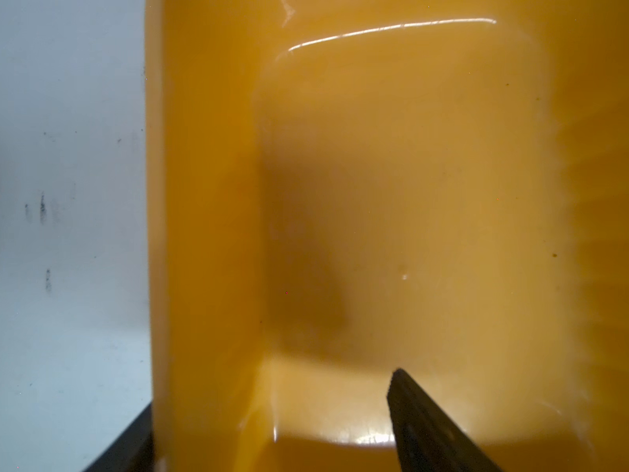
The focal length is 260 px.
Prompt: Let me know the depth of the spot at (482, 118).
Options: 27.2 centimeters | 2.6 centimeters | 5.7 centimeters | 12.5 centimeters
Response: 12.5 centimeters

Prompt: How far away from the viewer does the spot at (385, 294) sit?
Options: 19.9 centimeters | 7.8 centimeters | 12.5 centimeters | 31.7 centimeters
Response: 12.5 centimeters

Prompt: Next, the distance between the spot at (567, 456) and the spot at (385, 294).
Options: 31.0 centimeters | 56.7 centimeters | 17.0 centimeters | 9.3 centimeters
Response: 9.3 centimeters

